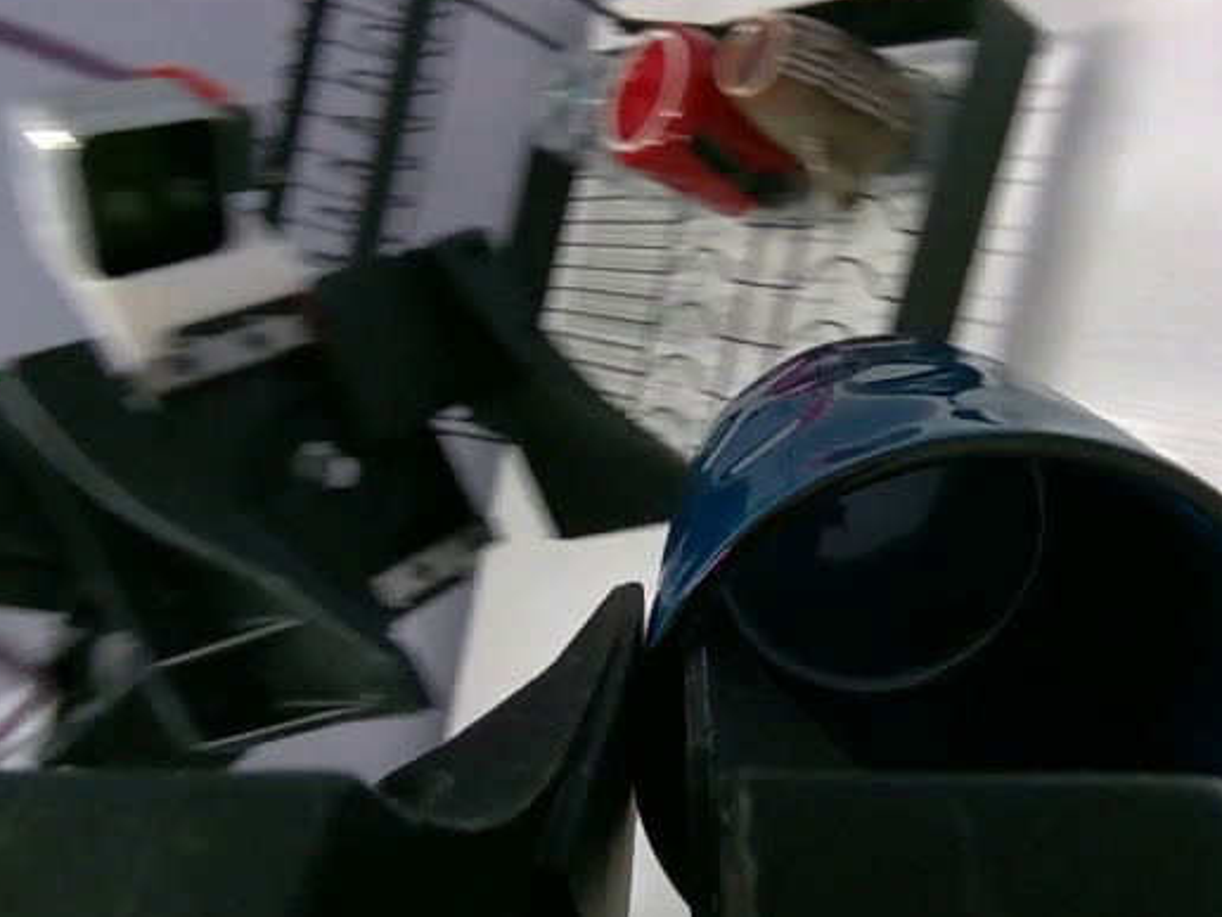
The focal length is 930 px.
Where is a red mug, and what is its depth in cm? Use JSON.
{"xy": [673, 129], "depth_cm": 49.7}
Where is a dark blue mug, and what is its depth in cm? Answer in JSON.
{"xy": [931, 543], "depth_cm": 18.8}
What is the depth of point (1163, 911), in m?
0.03
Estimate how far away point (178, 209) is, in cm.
24.2
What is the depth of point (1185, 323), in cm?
38.5
